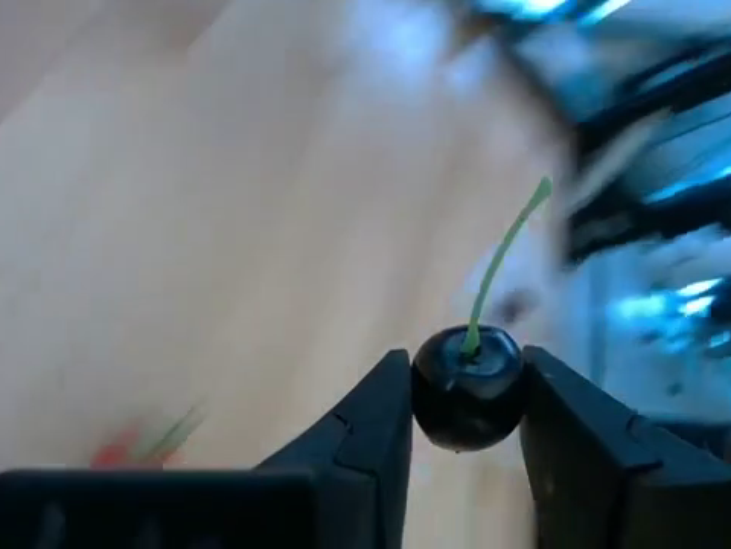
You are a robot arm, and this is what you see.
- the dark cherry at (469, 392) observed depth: 8.8 cm
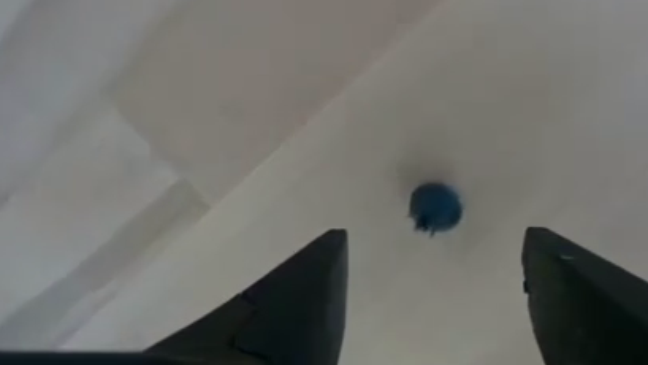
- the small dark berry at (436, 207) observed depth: 14.4 cm
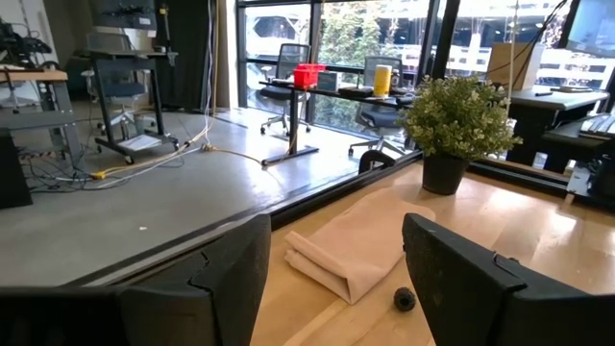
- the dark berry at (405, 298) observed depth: 32.0 cm
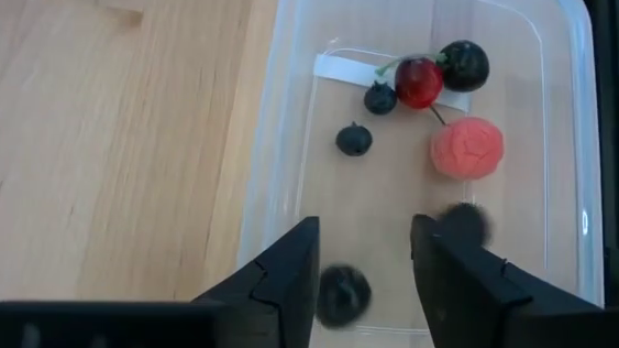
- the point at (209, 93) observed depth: 16.0 cm
